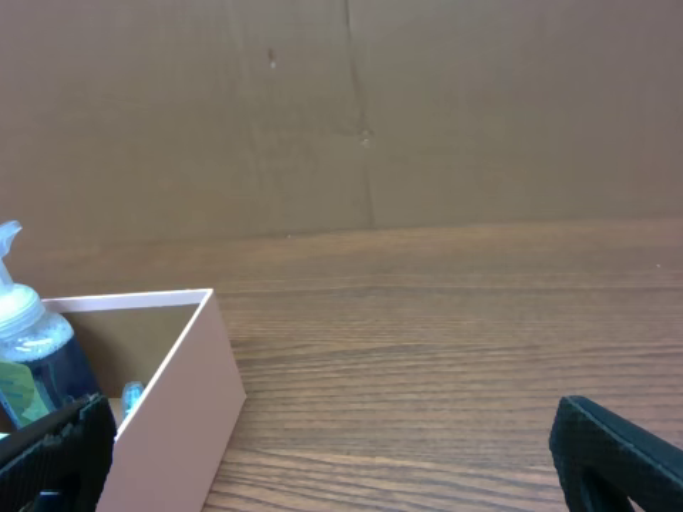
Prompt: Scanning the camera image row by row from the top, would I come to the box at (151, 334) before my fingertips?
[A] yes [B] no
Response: [A]

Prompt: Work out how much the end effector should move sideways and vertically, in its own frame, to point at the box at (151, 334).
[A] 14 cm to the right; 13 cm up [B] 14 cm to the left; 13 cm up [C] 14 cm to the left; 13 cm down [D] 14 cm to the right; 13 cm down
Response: [C]

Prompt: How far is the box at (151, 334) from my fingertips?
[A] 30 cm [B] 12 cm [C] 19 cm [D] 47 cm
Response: [A]

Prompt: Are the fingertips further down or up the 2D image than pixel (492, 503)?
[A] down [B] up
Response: [B]

